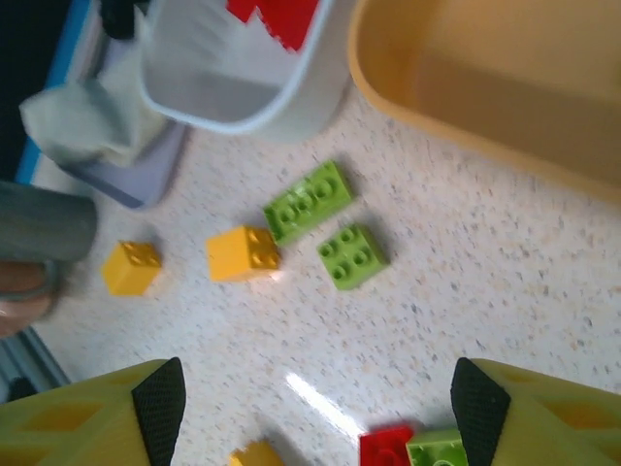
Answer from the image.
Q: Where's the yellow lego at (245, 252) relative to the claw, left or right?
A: left
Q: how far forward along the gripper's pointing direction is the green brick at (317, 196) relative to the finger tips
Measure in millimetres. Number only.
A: 173
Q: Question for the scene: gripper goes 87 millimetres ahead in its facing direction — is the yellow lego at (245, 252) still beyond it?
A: yes
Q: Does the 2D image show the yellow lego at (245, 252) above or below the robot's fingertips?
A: above
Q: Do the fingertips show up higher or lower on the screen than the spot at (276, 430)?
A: higher
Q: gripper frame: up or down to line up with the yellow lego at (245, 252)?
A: down
